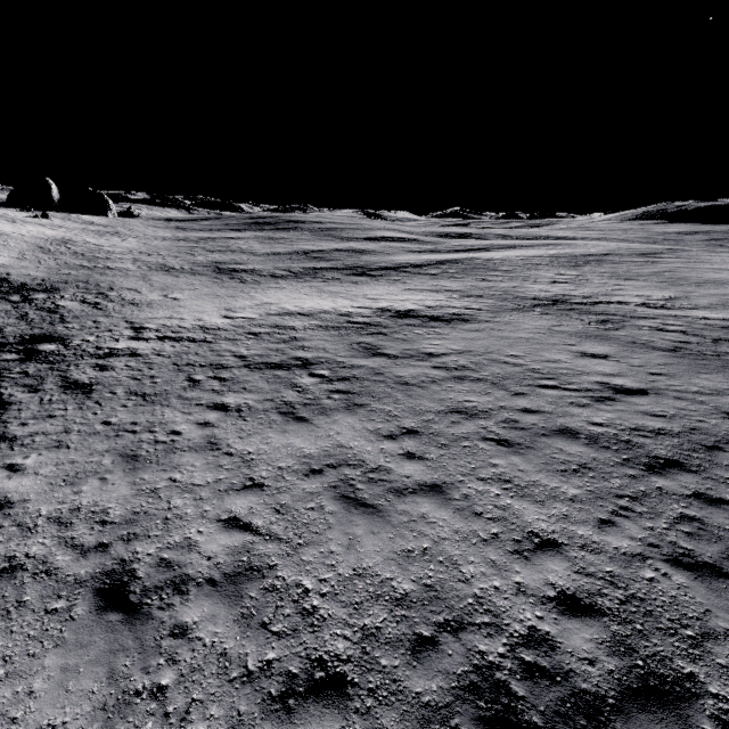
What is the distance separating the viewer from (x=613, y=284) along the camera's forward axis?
25.0 meters

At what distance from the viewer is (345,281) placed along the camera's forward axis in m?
33.0

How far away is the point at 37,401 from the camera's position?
12.0 metres

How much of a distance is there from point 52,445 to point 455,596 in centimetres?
1044

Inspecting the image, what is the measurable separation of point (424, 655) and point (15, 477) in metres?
9.60

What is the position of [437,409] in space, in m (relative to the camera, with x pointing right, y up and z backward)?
(2.18, -1.34, -10.83)

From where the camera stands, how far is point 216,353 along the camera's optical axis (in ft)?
52.2

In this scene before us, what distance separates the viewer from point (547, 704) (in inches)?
171

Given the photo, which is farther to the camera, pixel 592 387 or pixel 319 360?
pixel 319 360

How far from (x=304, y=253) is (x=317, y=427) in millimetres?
43731

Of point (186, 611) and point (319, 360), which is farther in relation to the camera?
point (319, 360)

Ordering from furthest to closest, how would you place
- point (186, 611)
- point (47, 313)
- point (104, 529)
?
point (47, 313)
point (104, 529)
point (186, 611)

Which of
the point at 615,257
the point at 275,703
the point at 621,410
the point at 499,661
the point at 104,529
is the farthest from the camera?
the point at 615,257

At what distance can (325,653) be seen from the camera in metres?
4.90

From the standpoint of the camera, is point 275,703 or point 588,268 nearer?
point 275,703

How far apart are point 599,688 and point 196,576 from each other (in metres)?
5.84

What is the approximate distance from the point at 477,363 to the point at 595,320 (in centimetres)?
829

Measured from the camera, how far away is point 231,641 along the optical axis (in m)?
5.06

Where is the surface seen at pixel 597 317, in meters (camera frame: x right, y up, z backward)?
(11.75, 2.39, -18.39)

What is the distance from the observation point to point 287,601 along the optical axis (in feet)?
18.2

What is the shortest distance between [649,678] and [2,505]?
11.5 metres

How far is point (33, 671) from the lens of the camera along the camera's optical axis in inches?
189

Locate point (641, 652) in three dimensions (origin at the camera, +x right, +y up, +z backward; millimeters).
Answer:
(3644, -3779, -4789)
